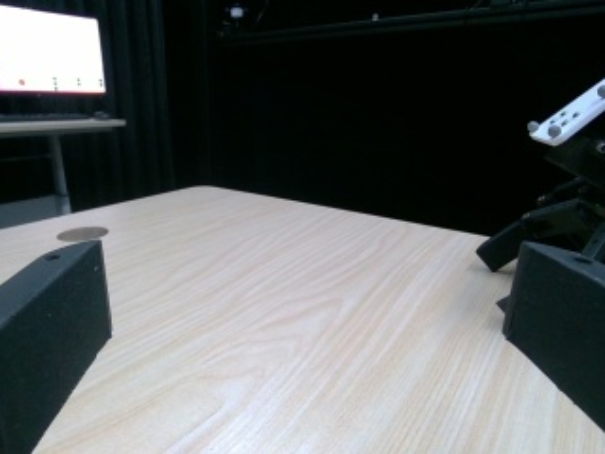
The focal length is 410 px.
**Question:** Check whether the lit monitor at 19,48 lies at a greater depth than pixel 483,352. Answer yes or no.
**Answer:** Yes

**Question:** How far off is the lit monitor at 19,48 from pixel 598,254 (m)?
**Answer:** Around 2.088 m

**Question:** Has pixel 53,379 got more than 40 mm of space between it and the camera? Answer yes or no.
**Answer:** Yes

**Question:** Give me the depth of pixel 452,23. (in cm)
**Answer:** Around 108.4 cm

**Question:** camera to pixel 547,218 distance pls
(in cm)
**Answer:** Around 31.9 cm

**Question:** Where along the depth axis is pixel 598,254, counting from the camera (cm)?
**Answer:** Around 23.8 cm

